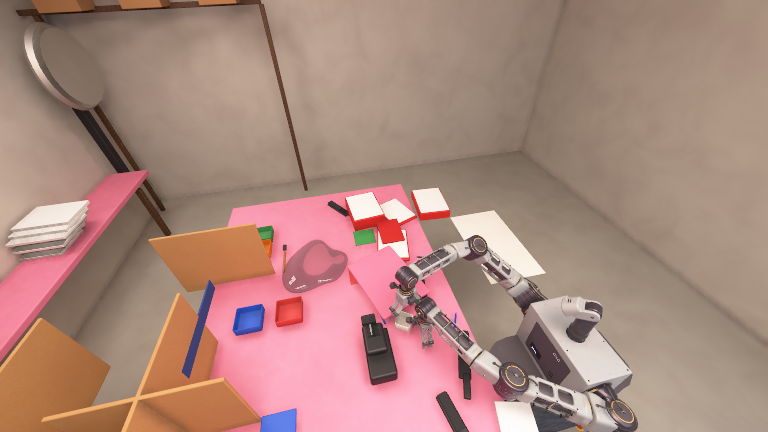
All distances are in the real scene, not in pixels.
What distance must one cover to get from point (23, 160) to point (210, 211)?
1508 mm

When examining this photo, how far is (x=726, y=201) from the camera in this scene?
7.085ft

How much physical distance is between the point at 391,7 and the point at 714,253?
139.48 inches

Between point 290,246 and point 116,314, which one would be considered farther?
point 116,314

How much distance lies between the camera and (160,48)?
276.3cm

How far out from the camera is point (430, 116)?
376.5 centimetres

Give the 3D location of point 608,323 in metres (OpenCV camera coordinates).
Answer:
(1.717, 0.822, 2.226)

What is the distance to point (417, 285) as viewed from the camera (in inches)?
62.66

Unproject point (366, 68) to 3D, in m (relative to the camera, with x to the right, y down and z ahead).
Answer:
(-0.196, -1.648, 3.251)

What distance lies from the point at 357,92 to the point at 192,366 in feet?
10.01

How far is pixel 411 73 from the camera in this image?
133.29 inches

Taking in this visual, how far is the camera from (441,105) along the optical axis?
3704 millimetres

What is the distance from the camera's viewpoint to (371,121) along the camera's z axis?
3.64 meters

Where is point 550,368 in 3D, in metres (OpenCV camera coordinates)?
(0.690, 0.632, 1.206)

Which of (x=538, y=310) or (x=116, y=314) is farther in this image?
(x=116, y=314)

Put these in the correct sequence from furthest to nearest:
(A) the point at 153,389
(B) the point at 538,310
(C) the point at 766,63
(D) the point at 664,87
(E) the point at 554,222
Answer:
(E) the point at 554,222, (D) the point at 664,87, (C) the point at 766,63, (B) the point at 538,310, (A) the point at 153,389

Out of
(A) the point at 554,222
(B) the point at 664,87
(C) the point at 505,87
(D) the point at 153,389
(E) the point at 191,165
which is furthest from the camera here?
(C) the point at 505,87

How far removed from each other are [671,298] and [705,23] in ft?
6.86

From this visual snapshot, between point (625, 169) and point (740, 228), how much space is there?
3.151 feet

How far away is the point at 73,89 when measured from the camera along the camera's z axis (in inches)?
91.02

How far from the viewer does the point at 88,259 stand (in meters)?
2.51

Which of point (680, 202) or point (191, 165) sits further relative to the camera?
point (191, 165)

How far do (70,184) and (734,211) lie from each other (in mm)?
5218
